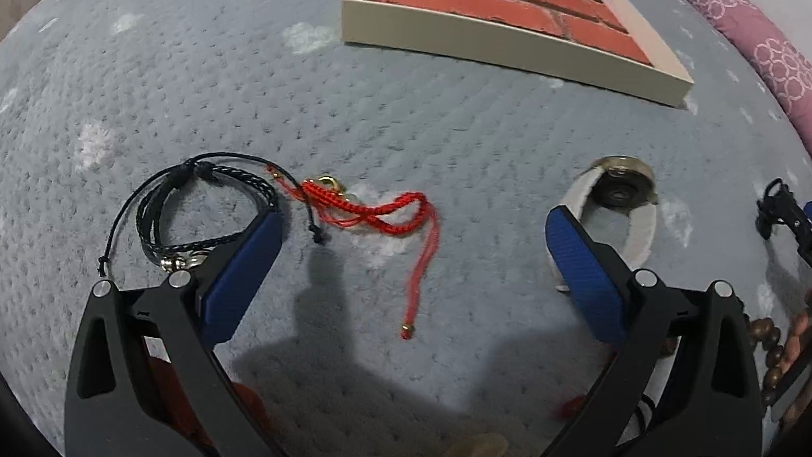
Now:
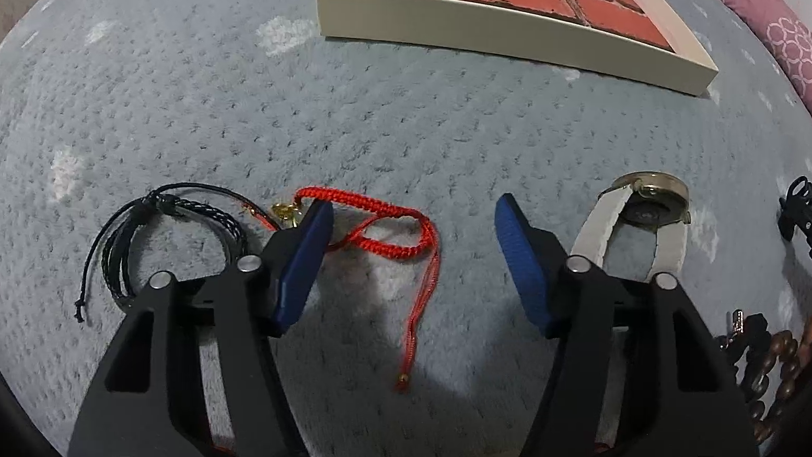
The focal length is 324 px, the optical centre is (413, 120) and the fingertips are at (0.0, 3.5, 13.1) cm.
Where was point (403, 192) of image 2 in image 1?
[412, 167]
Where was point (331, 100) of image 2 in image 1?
[351, 93]
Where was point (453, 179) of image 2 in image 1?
[453, 159]
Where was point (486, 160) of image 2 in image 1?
[481, 146]
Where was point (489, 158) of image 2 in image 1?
[483, 144]
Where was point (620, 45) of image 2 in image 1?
[602, 59]
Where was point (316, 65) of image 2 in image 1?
[337, 65]
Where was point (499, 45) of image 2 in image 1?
[493, 56]
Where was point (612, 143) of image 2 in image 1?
[590, 140]
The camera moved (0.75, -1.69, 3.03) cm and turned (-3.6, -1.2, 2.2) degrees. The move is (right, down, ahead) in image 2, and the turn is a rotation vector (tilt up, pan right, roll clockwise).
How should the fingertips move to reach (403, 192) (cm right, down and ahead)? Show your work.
In image 1: (412, 167)
Lens distortion: small
Corrected for the turn = (412, 167) rotated by (3.6, 1.2, -2.2) degrees = (420, 146)
Disparity in y = 146 - 192 = -46 px
Pixels from centre = 146 - 120 = 26 px
Depth = (focal length * move down - pixels from centre * move ahead) / disparity = (324 * (-1.69) - 26 * 3.03) / (-46) = (-547.56 - 78.78) / (-46) = -626.34 / (-46) = 13.6 cm
Right of the camera = (x - centre x) * depth / focal length = (403 - 413) * 13.6 / 324 = -0.4 cm
Down from the camera = (y - centre y) * depth / focal length = (192 - 120) * 13.6 / 324 = 3.0 cm
From the fingertips = (right, down, depth) - fingertips = (-0.4, 3.0, 13.6) - (0.0, 3.5, 13.1) = (-0.4, -0.5, 0.5) cm
Is that point where the fingertips would close? maybe
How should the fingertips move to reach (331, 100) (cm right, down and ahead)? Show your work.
In image 1: (351, 93)
Lens distortion: small
Corrected for the turn = (351, 93) rotated by (3.6, 1.2, -2.2) degrees = (356, 75)
Disparity in x = 356 - 331 = 25 px
Pixels from centre = 356 - 413 = -57 px
Depth = (focal length * move right - pixels from centre * move ahead) / disparity = (324 * 0.75 - (-57) * 3.03) / 25 = (243 - (-172.71)) / 25 = 415.71 / 25 = 16.6 cm
Right of the camera = (x - centre x) * depth / focal length = (331 - 413) * 16.6 / 324 = -4.2 cm
Down from the camera = (y - centre y) * depth / focal length = (100 - 120) * 16.6 / 324 = -1.0 cm
From the fingertips = (right, down, depth) - fingertips = (-4.2, -1.0, 16.6) - (0.0, 3.5, 13.1) = (-4.2, -4.5, 3.5) cm
Is that point where the fingertips would close? no
